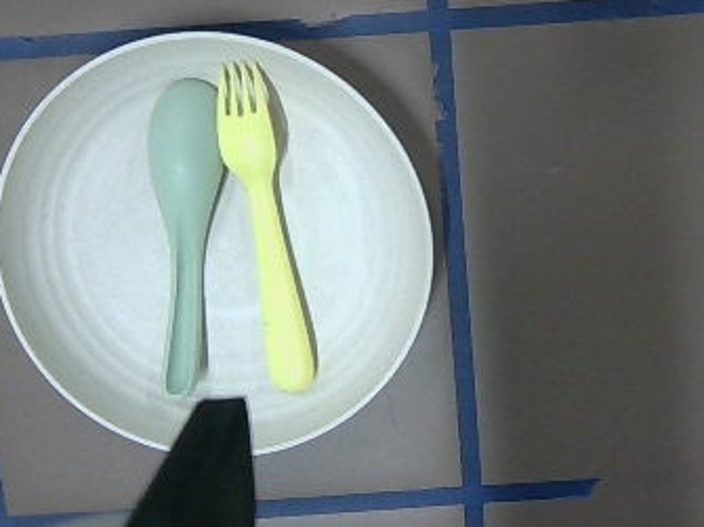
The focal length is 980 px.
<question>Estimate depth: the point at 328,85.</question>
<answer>approx. 43.5 centimetres</answer>
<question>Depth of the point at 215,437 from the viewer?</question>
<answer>approx. 13.4 centimetres</answer>
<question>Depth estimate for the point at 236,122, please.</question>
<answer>approx. 43.8 centimetres</answer>
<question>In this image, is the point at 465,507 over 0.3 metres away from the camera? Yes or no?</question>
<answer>yes</answer>
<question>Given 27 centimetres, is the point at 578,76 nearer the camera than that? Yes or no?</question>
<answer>no</answer>
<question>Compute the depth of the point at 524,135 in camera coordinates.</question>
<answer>approx. 44.9 centimetres</answer>
